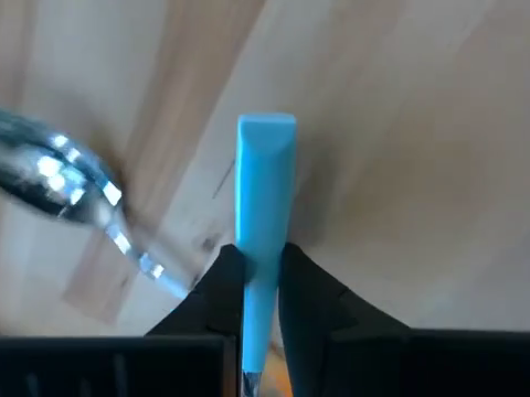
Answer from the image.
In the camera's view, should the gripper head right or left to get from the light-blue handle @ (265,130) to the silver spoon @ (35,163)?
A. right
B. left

B

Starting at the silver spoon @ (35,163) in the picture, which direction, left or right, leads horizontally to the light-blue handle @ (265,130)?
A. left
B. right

B

